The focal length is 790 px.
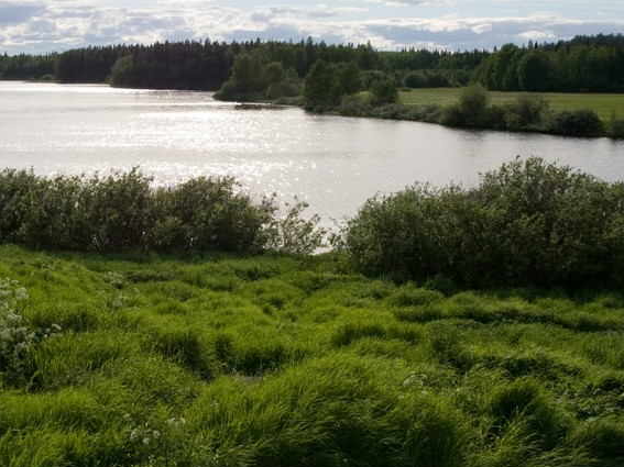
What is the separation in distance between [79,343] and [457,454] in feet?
10.1

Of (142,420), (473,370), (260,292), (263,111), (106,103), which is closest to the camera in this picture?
(142,420)

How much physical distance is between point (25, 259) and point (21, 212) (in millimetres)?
3551

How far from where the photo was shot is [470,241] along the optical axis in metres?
13.0

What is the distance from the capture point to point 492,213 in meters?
12.9

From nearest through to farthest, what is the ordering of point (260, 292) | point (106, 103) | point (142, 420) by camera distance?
point (142, 420)
point (260, 292)
point (106, 103)

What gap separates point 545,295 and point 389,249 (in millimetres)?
2651

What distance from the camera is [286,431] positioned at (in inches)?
192

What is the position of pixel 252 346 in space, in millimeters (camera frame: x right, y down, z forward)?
(-535, 997, 7233)

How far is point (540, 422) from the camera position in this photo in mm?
5641

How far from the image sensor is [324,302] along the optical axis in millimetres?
10935

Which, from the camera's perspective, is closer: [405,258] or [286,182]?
[405,258]

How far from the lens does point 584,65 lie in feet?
63.9

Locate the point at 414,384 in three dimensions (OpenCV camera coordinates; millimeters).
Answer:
(726, 1059, 5817)

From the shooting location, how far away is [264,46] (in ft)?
64.6

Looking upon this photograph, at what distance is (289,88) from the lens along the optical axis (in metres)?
22.4

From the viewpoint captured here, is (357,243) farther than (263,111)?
No

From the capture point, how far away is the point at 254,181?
1868 centimetres

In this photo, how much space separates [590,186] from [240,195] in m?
6.80

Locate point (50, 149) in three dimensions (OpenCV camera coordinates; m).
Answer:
(-6.07, -1.95, 18.18)

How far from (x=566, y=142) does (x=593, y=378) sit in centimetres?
1697

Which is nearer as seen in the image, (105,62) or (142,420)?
(142,420)

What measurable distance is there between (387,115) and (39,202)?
43.9 ft
